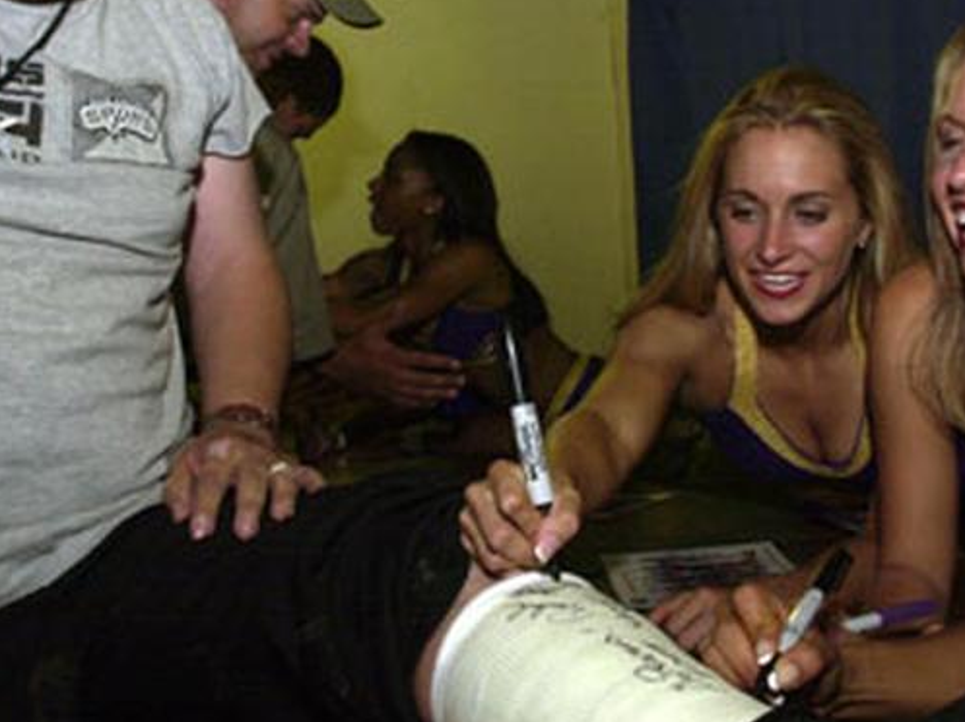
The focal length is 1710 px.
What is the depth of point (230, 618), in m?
0.945
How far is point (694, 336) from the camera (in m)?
1.557
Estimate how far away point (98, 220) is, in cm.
100.0
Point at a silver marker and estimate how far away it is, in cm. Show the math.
Pixel: (527, 427)
Opposite edges: (507, 323), (544, 507)
Apparent size = √((544 − 507)² + (507 − 323)²) = 188 px
Real size ≈ 10.3 cm
Depth = focal length × real size / apparent size = 1710 × 10.3 / 188 = 93.7 cm
